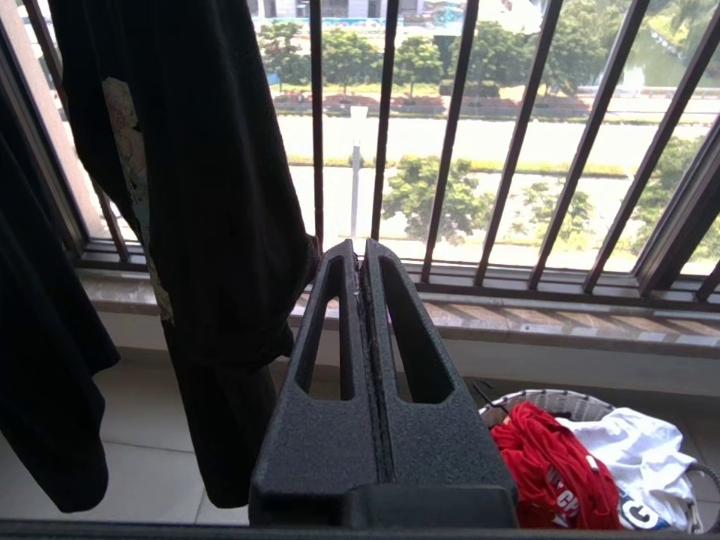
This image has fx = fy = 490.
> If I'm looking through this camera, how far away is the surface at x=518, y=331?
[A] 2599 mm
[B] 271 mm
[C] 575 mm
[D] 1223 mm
D
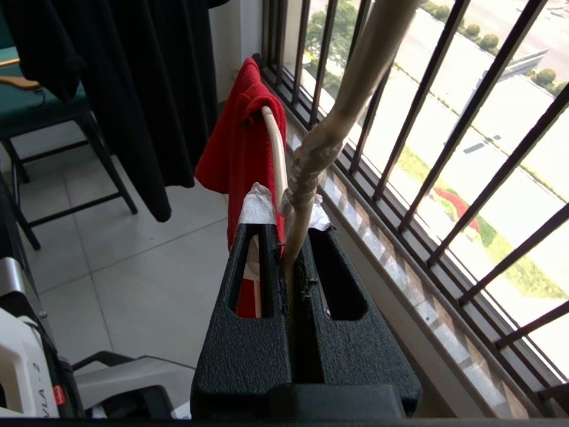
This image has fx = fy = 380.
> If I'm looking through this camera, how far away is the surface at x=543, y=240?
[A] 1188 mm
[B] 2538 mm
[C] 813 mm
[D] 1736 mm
C
